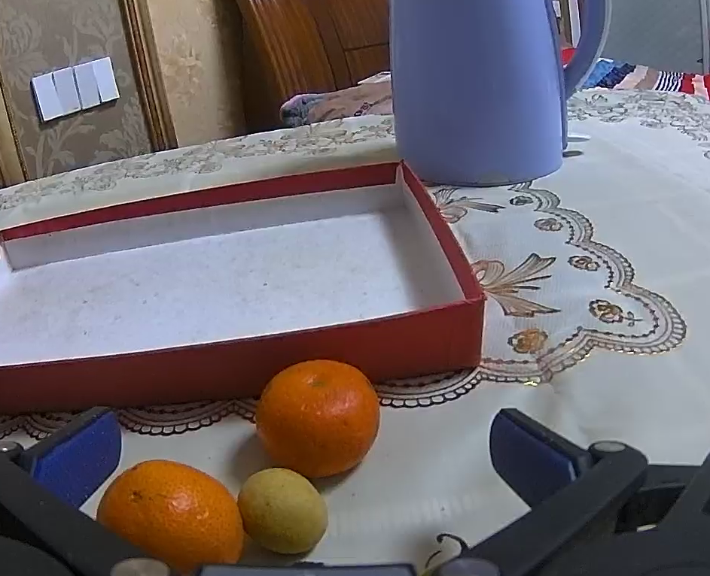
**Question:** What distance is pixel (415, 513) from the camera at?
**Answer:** Depth: 17.4 cm.

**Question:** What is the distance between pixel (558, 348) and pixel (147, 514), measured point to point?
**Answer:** 18.1 cm or so.

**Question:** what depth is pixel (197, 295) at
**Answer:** It's roughly 32.0 cm from the lens.

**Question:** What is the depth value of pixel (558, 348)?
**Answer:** That's 23.8 cm.

